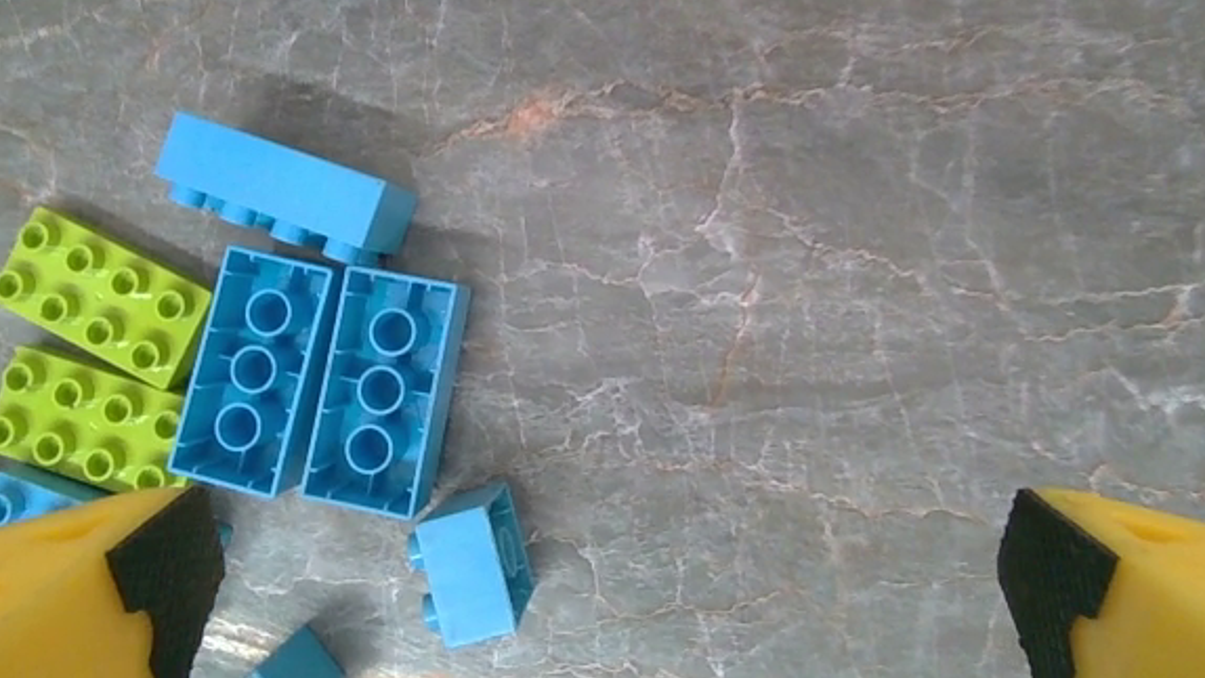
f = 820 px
how long is the thing, the long blue brick located at (252, 393)
Give it in m. Answer in JSON.
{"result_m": 0.063}
how long is the thing, the small blue block located at (263, 183)
Give it in m. Answer in JSON.
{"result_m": 0.070}
Does the long blue brick located at (252, 393) fit in 0.02 m of space side to side? Answer in JSON.
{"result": false}
